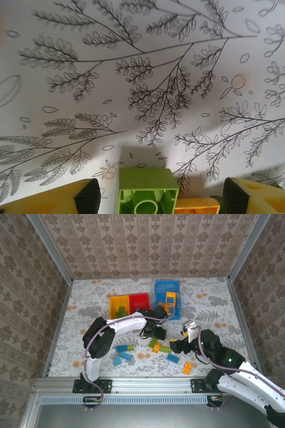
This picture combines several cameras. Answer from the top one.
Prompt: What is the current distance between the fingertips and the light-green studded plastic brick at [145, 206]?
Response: about 0.8 inches

